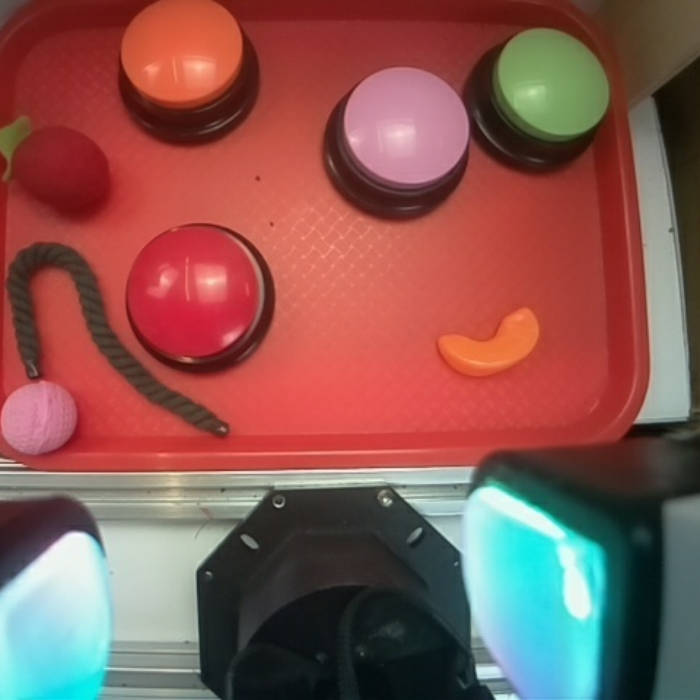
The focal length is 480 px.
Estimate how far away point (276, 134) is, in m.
0.296
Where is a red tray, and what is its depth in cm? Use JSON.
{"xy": [347, 385], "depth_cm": 29.0}
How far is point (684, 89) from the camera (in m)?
0.290
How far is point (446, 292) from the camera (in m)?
0.294
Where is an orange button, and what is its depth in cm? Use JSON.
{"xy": [183, 44], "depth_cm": 26.5}
